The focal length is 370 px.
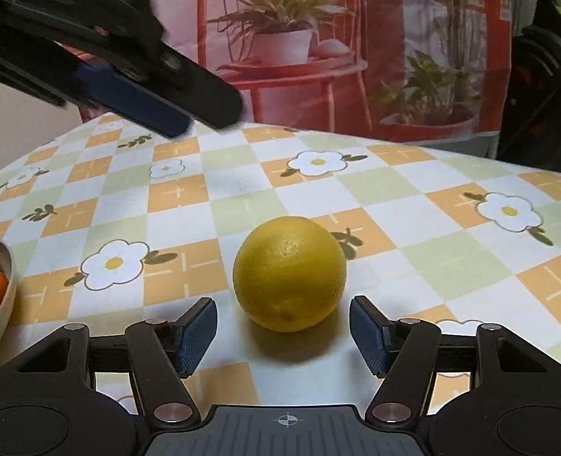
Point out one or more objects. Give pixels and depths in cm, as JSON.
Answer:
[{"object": "checked tablecloth", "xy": [450, 247], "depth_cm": 22.7}, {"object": "yellow lemon", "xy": [289, 273], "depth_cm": 16.0}, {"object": "printed backdrop", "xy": [301, 19], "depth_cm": 77.3}, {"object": "beige bowl", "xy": [0, 317], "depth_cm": 17.7}]

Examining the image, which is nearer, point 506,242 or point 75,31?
point 75,31

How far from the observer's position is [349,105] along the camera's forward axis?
3.026 ft

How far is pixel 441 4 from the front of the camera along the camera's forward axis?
79.3cm

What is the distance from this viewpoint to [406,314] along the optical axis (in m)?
0.188

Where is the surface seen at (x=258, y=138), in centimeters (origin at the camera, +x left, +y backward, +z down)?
(2.5, -41.3, -10.1)

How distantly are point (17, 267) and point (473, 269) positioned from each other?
0.345 m

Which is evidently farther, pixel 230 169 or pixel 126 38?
pixel 230 169

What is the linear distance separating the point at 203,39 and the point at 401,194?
677mm

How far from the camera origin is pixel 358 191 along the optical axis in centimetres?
29.7

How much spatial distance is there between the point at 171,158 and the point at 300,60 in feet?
1.879

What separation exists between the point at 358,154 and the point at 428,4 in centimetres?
74.0

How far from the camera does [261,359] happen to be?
0.582 ft

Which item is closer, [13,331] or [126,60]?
[126,60]

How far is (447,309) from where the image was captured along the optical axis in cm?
18.6

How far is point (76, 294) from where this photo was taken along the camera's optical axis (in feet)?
0.745

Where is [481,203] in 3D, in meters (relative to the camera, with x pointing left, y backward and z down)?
(-0.159, -0.263, -0.019)

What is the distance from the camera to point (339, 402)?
0.152 meters
